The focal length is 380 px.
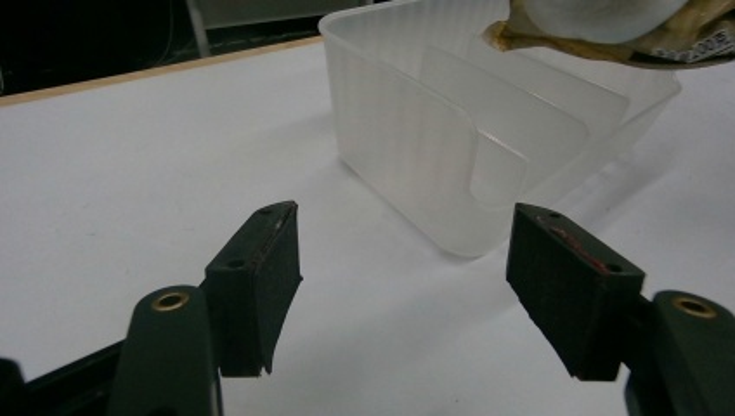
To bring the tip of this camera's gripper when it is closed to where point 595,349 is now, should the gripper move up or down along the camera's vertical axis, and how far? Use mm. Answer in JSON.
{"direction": "down", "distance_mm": 19}

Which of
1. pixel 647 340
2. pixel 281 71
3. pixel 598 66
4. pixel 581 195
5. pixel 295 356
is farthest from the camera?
pixel 281 71

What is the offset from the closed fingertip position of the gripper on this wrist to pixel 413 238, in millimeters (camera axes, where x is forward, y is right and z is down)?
(108, 17, 10)

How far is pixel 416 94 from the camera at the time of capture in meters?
0.17

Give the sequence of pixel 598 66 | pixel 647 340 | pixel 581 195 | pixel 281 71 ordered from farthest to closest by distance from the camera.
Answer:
pixel 281 71 → pixel 598 66 → pixel 581 195 → pixel 647 340

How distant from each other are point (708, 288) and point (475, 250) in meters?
0.13

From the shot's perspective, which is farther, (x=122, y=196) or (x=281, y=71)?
(x=281, y=71)

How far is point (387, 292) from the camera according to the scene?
7.69 inches

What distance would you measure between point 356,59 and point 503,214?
105 millimetres

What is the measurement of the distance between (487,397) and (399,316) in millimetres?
52

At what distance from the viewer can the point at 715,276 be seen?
21.2 centimetres

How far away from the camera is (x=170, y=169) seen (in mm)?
254

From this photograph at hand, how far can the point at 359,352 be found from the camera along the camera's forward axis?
17.2 cm

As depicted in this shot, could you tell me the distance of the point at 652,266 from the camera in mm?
215

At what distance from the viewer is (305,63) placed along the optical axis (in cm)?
37.5

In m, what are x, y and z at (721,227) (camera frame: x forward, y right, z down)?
(0.240, 0.228, 0.013)

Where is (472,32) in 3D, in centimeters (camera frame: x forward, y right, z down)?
(29.4, 8.2, -13.8)

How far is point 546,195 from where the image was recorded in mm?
214

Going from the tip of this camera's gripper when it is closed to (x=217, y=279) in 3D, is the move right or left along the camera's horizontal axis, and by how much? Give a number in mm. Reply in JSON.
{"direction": "left", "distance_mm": 37}

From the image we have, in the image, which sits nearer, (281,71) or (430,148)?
(430,148)

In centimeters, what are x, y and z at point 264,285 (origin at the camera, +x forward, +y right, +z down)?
(7.2, -2.0, 1.5)

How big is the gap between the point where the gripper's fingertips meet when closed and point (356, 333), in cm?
8.4

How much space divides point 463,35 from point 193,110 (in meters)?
0.22

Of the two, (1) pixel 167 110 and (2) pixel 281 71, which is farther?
(2) pixel 281 71

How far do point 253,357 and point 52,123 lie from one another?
0.32 meters

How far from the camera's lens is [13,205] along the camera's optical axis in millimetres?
224

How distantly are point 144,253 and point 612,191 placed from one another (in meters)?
0.30
